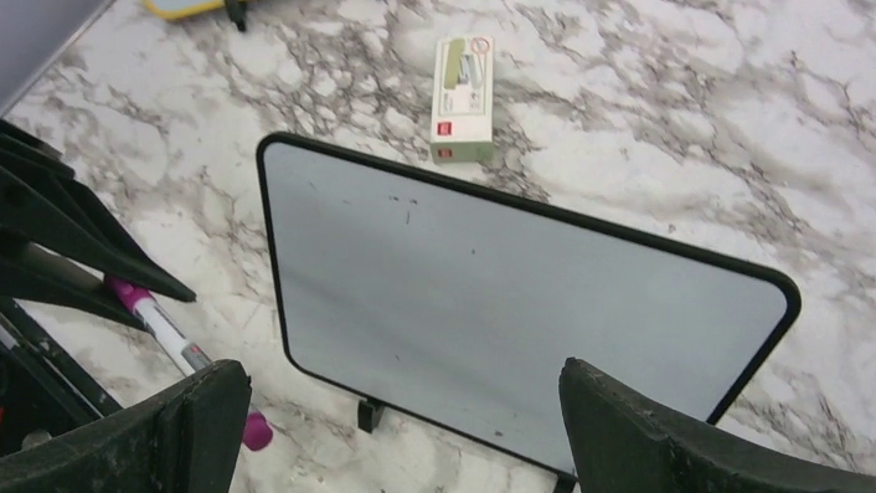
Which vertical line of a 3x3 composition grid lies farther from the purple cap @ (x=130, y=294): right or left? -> Right
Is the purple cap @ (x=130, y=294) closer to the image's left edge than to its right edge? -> Yes
